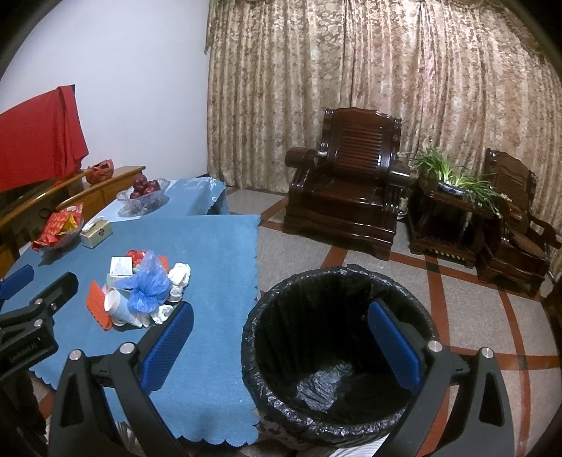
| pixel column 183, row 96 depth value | 195.3 cm |
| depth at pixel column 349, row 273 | 43.6 cm |
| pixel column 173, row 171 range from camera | 220.0 cm |
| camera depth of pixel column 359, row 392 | 41.3 cm |
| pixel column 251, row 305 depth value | 40.8 cm |
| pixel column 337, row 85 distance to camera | 162.1 cm |
